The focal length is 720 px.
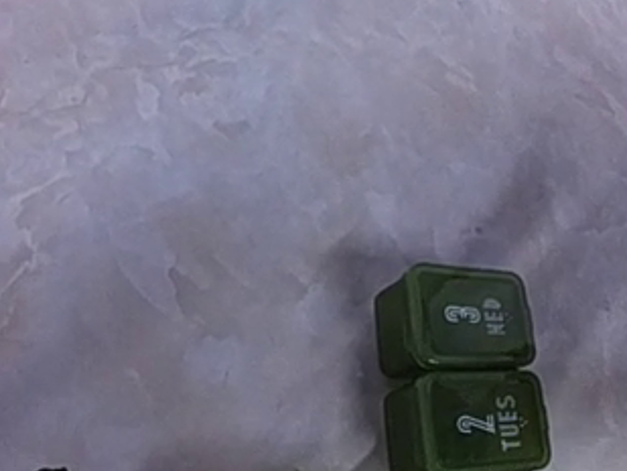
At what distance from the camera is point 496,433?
178mm

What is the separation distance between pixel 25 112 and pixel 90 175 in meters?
0.027

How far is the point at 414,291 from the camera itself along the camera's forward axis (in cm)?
18.5

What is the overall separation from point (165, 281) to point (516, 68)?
0.185 metres

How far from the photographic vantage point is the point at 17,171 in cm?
18.1

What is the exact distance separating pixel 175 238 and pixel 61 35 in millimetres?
73

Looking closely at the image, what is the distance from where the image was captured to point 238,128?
8.58 inches

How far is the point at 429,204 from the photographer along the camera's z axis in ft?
0.780

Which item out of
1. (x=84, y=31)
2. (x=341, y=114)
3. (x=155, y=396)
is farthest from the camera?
(x=341, y=114)

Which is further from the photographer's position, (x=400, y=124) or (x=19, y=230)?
(x=400, y=124)

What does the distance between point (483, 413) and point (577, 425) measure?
0.065 meters

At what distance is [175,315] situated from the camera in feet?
0.604

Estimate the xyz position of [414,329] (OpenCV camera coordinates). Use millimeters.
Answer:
(26, 24, 181)

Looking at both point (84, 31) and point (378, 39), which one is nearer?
point (84, 31)

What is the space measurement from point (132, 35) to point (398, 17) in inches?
4.38

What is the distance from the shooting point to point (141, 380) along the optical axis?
173 mm

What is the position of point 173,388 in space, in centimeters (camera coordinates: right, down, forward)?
(-3.5, 3.9, 17.6)

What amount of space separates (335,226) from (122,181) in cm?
6.5

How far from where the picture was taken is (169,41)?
0.220 meters

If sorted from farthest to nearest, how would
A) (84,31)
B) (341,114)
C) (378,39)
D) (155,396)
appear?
(378,39) → (341,114) → (84,31) → (155,396)

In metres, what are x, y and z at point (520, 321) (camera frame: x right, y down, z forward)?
(0.058, 0.025, 0.196)

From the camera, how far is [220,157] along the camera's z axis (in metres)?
0.211

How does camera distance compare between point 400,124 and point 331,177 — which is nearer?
point 331,177
